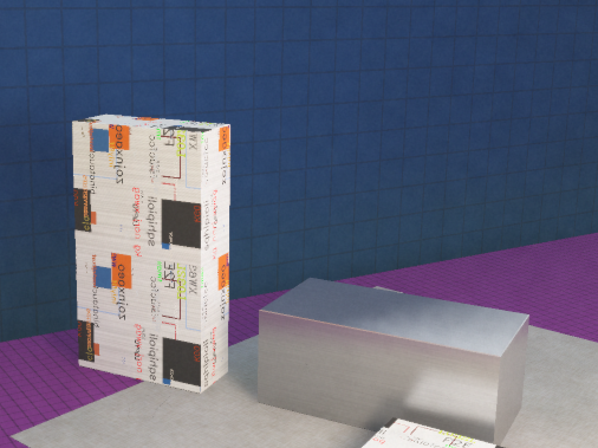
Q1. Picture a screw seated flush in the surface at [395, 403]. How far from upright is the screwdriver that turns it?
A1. 90°

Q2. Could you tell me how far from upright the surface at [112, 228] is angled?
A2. 0°

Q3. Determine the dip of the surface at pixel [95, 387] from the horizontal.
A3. 0°

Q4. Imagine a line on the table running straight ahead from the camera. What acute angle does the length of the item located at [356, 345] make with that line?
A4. 66°

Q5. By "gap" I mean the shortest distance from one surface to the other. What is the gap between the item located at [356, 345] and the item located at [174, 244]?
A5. 2.2 inches

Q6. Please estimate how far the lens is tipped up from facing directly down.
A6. 76°

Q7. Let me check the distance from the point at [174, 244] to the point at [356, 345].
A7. 7.5 inches

